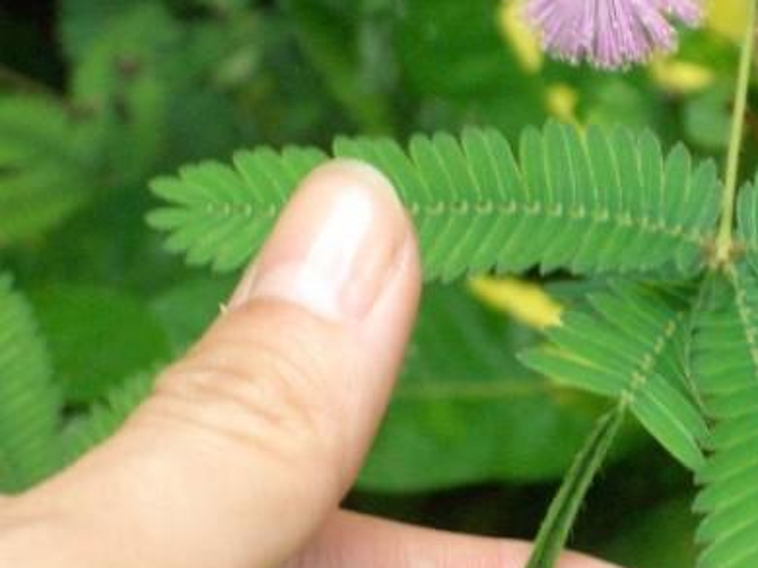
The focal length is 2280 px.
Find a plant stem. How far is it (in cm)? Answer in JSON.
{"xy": [739, 100], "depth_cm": 25.7}
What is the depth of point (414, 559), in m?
0.282
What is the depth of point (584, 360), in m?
0.235
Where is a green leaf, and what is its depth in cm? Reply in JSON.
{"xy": [477, 201], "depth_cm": 24.9}
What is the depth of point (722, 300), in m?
0.245
